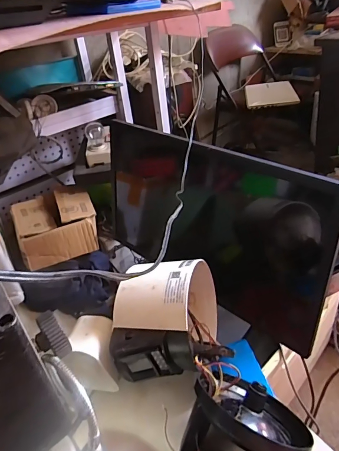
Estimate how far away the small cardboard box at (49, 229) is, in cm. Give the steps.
Endpoints: (16, 239), (95, 212)
Physical size: about 24.5 cm
Apparent size = sqrt((95 - 16)^2 + (239 - 212)^2) = 83 px
Focal length: about 330 px
Depth = focal length * physical size / apparent size = 330 * 24.5 / 83 = 97.4 cm
